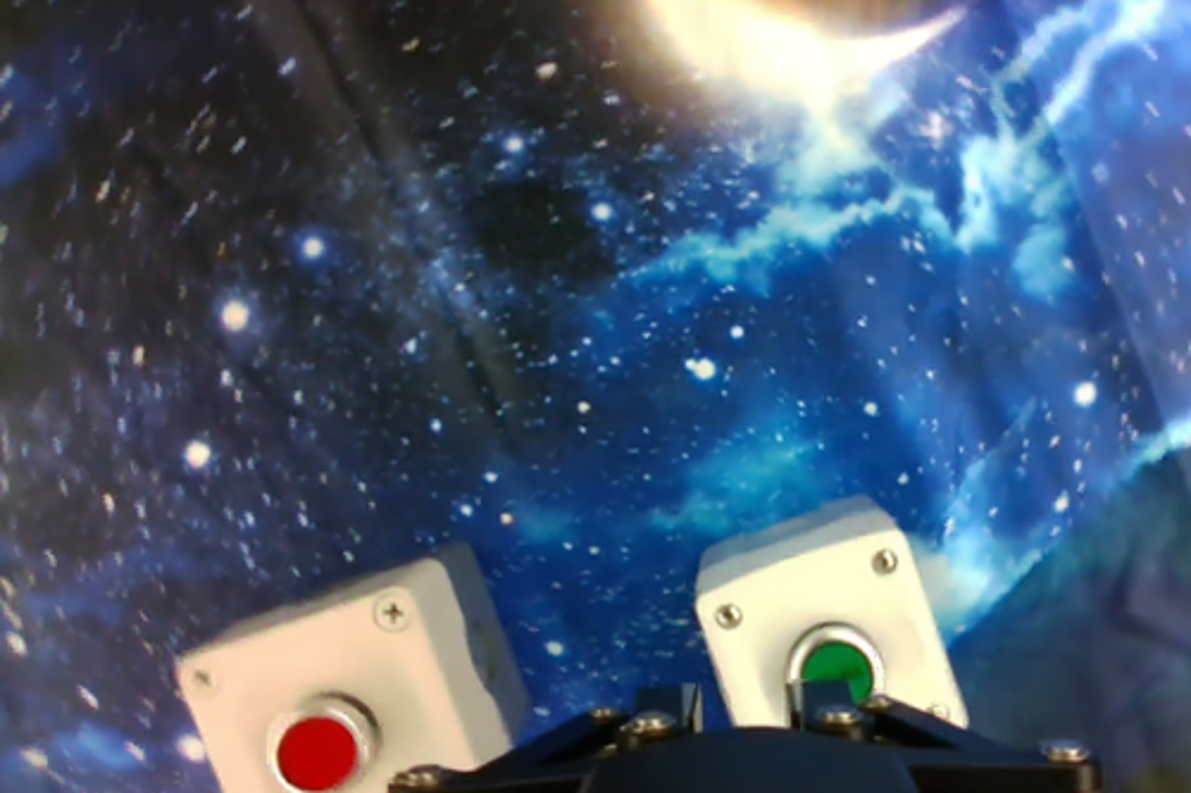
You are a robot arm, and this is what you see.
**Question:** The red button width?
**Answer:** roughly 2.3 centimetres

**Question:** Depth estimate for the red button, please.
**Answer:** roughly 31.5 centimetres

